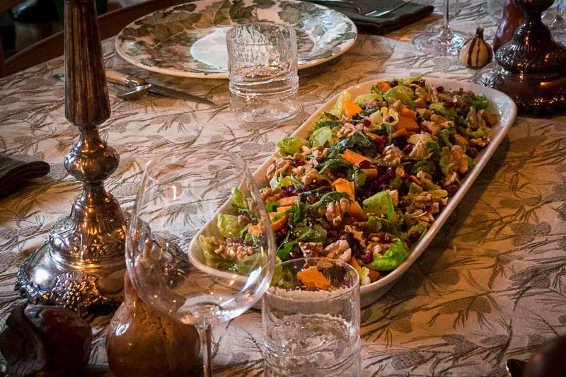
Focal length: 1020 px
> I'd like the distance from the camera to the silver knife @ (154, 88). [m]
Roughly 1.20m.
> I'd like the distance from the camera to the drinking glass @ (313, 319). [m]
Roughly 0.75m.
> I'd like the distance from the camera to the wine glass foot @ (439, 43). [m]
Roughly 1.33m.
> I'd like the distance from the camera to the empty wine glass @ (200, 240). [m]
Roughly 0.71m.
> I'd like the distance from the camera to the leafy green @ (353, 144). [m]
Roughly 0.97m.
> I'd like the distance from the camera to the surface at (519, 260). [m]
Roughly 0.87m.
